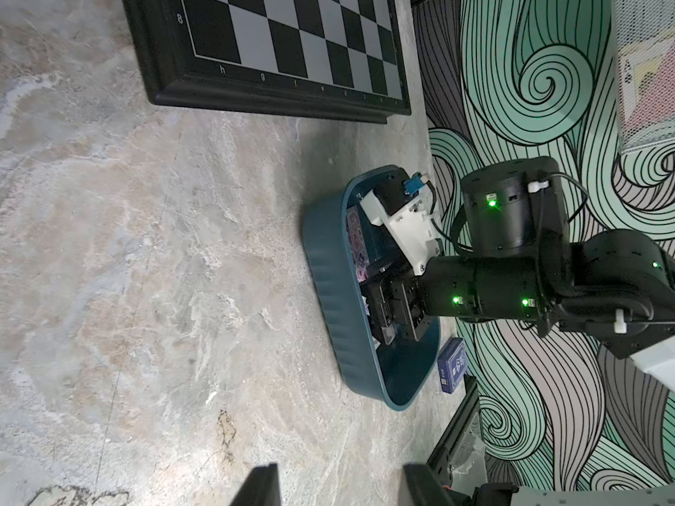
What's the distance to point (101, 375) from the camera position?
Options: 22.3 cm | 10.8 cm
22.3 cm
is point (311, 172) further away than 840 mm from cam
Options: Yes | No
No
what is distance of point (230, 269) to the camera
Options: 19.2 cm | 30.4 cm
30.4 cm
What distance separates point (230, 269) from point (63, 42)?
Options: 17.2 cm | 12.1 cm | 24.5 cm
17.2 cm
